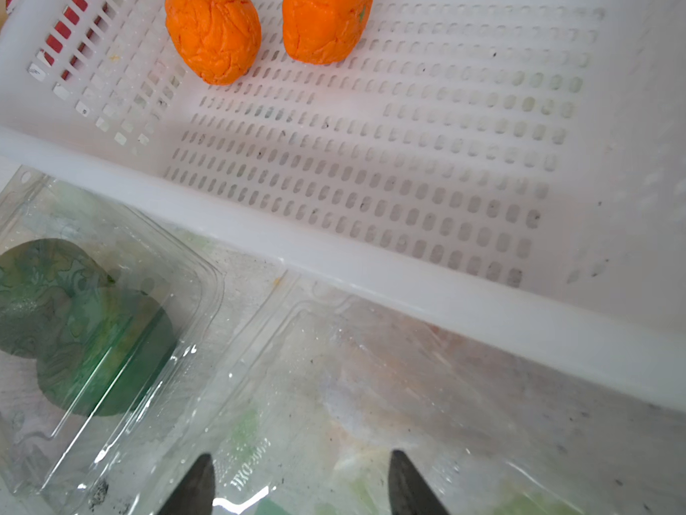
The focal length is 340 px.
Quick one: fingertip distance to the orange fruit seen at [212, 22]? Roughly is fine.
26 centimeters
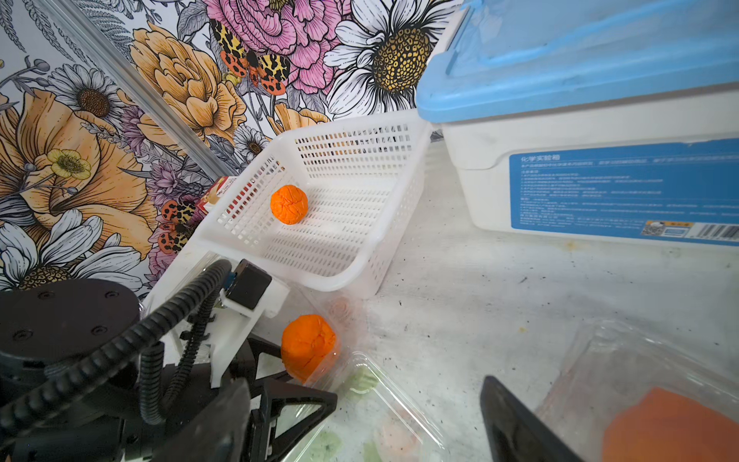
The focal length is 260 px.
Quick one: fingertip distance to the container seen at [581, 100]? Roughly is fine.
20 centimeters
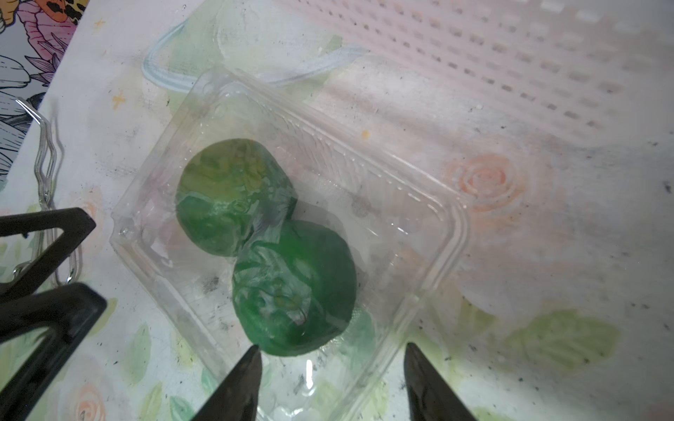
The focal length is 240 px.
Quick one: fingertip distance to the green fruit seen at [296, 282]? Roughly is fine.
4 centimeters
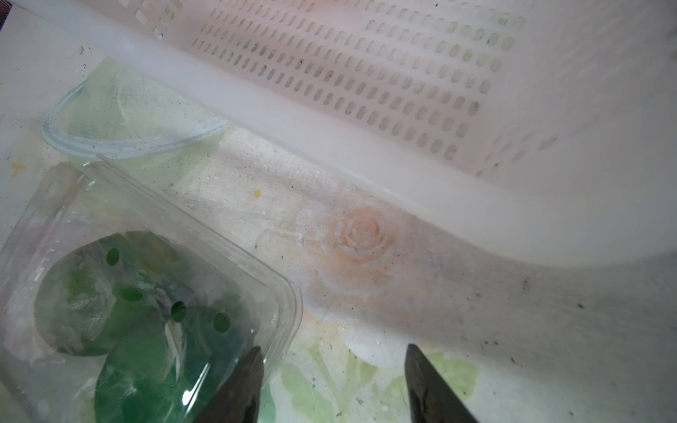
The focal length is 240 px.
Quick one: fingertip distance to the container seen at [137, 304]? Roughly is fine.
12 centimeters
